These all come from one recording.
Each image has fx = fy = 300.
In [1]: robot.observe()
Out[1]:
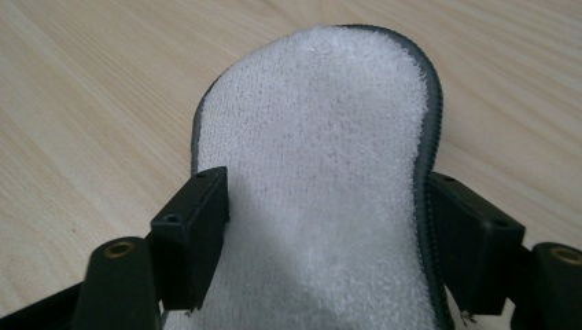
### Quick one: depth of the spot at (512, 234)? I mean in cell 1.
6.2 centimetres

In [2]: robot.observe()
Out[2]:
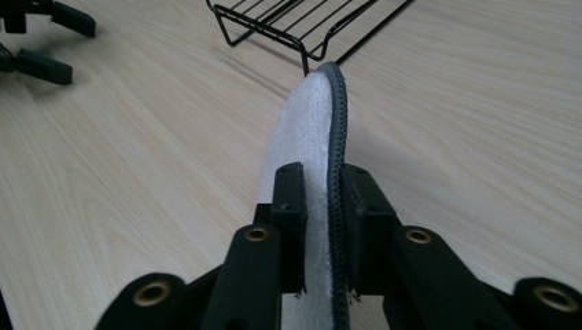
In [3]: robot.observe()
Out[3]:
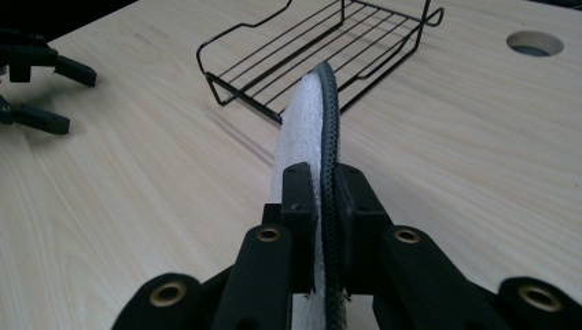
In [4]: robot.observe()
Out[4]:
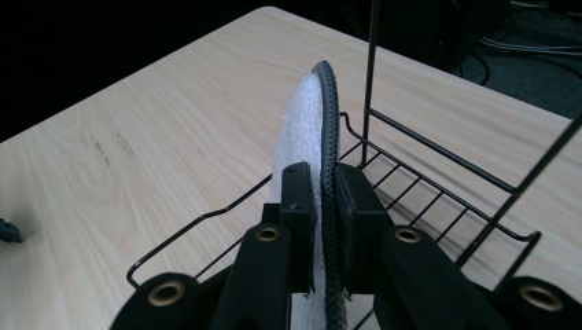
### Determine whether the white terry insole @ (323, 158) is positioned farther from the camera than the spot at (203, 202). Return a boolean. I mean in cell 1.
true

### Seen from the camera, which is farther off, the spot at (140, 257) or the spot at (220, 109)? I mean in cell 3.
the spot at (220, 109)

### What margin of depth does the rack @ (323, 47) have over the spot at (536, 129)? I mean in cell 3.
11.3 centimetres

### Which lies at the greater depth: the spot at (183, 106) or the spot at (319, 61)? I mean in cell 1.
the spot at (183, 106)

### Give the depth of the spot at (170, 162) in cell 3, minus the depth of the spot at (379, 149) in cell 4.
4.5 centimetres

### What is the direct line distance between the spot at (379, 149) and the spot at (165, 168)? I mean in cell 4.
21.0 centimetres

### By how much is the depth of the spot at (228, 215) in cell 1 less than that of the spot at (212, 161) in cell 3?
17.2 centimetres

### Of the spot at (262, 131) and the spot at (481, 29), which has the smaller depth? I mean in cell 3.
the spot at (262, 131)

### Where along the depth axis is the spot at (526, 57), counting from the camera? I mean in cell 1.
14.1 centimetres

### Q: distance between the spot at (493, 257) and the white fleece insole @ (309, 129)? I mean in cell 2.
12.0 centimetres

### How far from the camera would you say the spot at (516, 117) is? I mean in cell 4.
27.2 centimetres

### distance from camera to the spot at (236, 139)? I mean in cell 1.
10.5 centimetres

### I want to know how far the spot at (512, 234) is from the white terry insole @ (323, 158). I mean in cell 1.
5.2 centimetres

